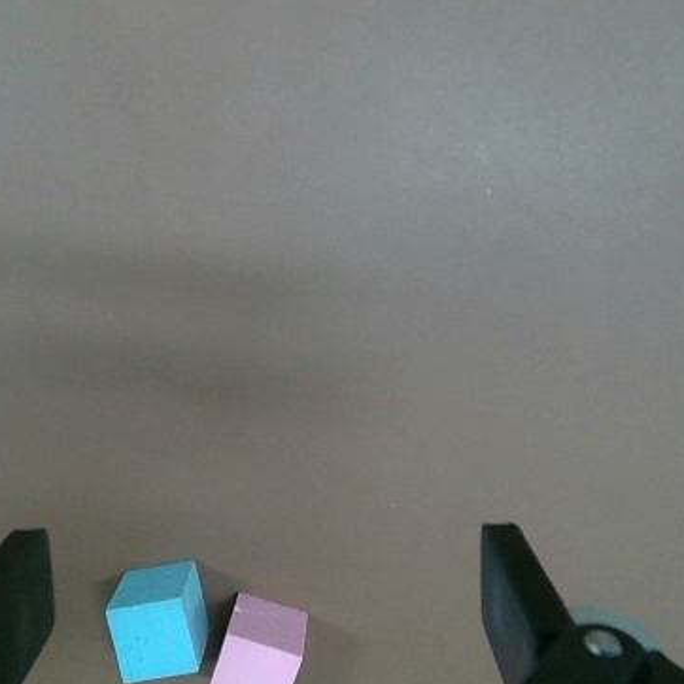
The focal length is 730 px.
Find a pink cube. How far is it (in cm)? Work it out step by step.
Location: (257, 656)
Opposite edges: (222, 649), (297, 672)
Span in the image = sqrt((297 - 222)^2 + (672 - 649)^2) = 78 px
True span ≈ 5.9 cm
Depth = focal length * true span / span in the image = 730 * 5.9 / 78 = 55.2 cm
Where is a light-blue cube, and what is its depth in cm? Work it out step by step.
Location: (155, 618)
Opposite edges: (110, 632), (207, 614)
Span in the image = sqrt((207 - 110)^2 + (632 - 614)^2) = 99 px
True span ≈ 7.5 cm
Depth = focal length * true span / span in the image = 730 * 7.5 / 99 = 55.3 cm
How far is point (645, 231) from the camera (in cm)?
54.5
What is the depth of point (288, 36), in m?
0.544
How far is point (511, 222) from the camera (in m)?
0.550
